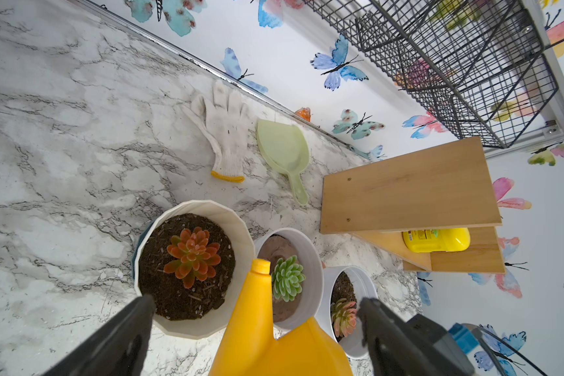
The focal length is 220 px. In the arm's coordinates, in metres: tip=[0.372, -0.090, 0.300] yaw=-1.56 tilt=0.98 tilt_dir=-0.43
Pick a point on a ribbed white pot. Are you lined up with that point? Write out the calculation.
Ribbed white pot: at (197, 329)
Spot straight below the gripper: (160, 289)
Gap right in the image: about 0.040 m
Gap up in the image: about -0.037 m
Image right, in the arm's axes = (cos(yaw), sin(yaw)) = (cos(-1.56), sin(-1.56)) = (0.011, -1.000)
Image up, in the arm's axes = (-sin(yaw), cos(yaw)) = (1.000, 0.011)
Move = gap right * image right + gap up * image up = 0.040 * (0.011, -1.000) + (-0.037) * (1.000, 0.011) = (-0.037, -0.040) m
Target = tip + move = (0.372, -0.090) + (-0.037, -0.040) = (0.335, -0.130) m
Length of the move = sqrt((-0.037)^2 + (-0.040)^2) = 0.054 m
Lined up (within 0.02 m)? 0.054 >= 0.02, so no
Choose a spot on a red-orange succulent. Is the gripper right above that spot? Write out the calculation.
Red-orange succulent: at (195, 254)
Spot straight below the gripper: (160, 289)
Gap right in the image: about 0.027 m
Gap up in the image: about 0.036 m
Image right, in the arm's axes = (cos(yaw), sin(yaw)) = (cos(-1.56), sin(-1.56)) = (0.011, -1.000)
Image up, in the arm's axes = (-sin(yaw), cos(yaw)) = (1.000, 0.011)
Move = gap right * image right + gap up * image up = 0.027 * (0.011, -1.000) + 0.036 * (1.000, 0.011) = (0.036, -0.027) m
Target = tip + move = (0.372, -0.090) + (0.036, -0.027) = (0.408, -0.117) m
Length of the move = sqrt(0.036^2 + (-0.027)^2) = 0.045 m
Lined up (within 0.02 m)? 0.045 >= 0.02, so no
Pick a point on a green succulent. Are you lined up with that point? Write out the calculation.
Green succulent: at (289, 275)
Spot straight below the gripper: (160, 289)
Gap right in the image: about 0.167 m
Gap up in the image: about 0.014 m
Image right, in the arm's axes = (cos(yaw), sin(yaw)) = (cos(-1.56), sin(-1.56)) = (0.011, -1.000)
Image up, in the arm's axes = (-sin(yaw), cos(yaw)) = (1.000, 0.011)
Move = gap right * image right + gap up * image up = 0.167 * (0.011, -1.000) + 0.014 * (1.000, 0.011) = (0.016, -0.167) m
Target = tip + move = (0.372, -0.090) + (0.016, -0.167) = (0.388, -0.257) m
Length of the move = sqrt(0.016^2 + (-0.167)^2) = 0.168 m
Lined up (within 0.02 m)? 0.168 >= 0.02, so no
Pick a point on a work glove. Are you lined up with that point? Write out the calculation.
Work glove: at (219, 115)
Spot straight below the gripper: (160, 289)
Gap right in the image: about 0.078 m
Gap up in the image: about 0.300 m
Image right, in the arm's axes = (cos(yaw), sin(yaw)) = (cos(-1.56), sin(-1.56)) = (0.011, -1.000)
Image up, in the arm's axes = (-sin(yaw), cos(yaw)) = (1.000, 0.011)
Move = gap right * image right + gap up * image up = 0.078 * (0.011, -1.000) + 0.300 * (1.000, 0.011) = (0.301, -0.075) m
Target = tip + move = (0.372, -0.090) + (0.301, -0.075) = (0.673, -0.165) m
Length of the move = sqrt(0.301^2 + (-0.075)^2) = 0.310 m
Lined up (within 0.02 m)? 0.310 >= 0.02, so no
